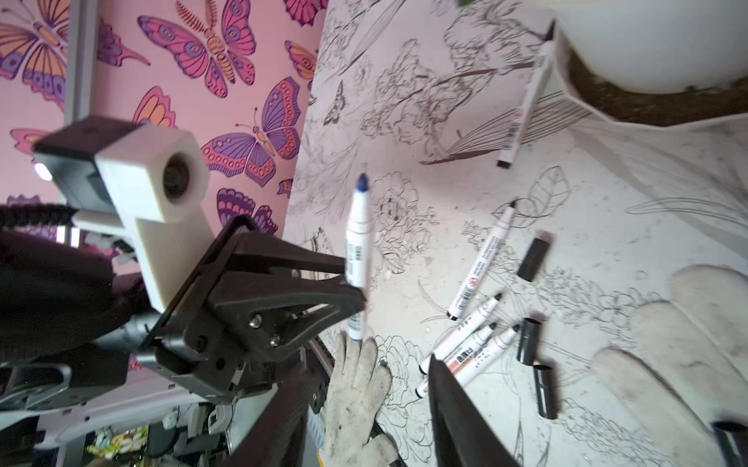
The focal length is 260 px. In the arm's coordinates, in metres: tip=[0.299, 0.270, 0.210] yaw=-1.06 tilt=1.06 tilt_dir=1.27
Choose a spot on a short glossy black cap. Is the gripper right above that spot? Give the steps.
Short glossy black cap: at (531, 326)
Spot straight below the gripper: (549, 327)
Offset right in the image ≈ -0.010 m
Offset up in the image ≈ 0.000 m
Image right, in the arm's axes = (cos(yaw), sin(yaw)) = (cos(-1.06), sin(-1.06)) = (0.489, -0.872)
Image up, in the arm's axes = (-sin(yaw), cos(yaw)) = (0.872, 0.489)
Move = offset right × image right + offset up × image up = -0.010 × (0.489, -0.872) + 0.000 × (0.872, 0.489) = (-0.005, 0.009) m
Goal = tip + move = (0.299, 0.270) + (-0.005, 0.009) = (0.294, 0.279) m
Length of the move = √((-0.005)² + 0.009²) = 0.010 m
Lined up (within 0.02 m)? 0.010 < 0.02, so yes
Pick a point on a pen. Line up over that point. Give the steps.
Pen: at (497, 234)
Spot straight below the gripper: (549, 327)
Offset right in the image ≈ -0.028 m
Offset up in the image ≈ 0.075 m
Image right, in the arm's axes = (cos(yaw), sin(yaw)) = (cos(-1.06), sin(-1.06)) = (0.489, -0.872)
Image up, in the arm's axes = (-sin(yaw), cos(yaw)) = (0.872, 0.489)
Move = offset right × image right + offset up × image up = -0.028 × (0.489, -0.872) + 0.075 × (0.872, 0.489) = (0.052, 0.061) m
Goal = tip + move = (0.299, 0.270) + (0.052, 0.061) = (0.351, 0.331) m
Length of the move = √(0.052² + 0.061²) = 0.080 m
Lined up to begin with (within 0.02 m)? 0.080 ≥ 0.02, so no
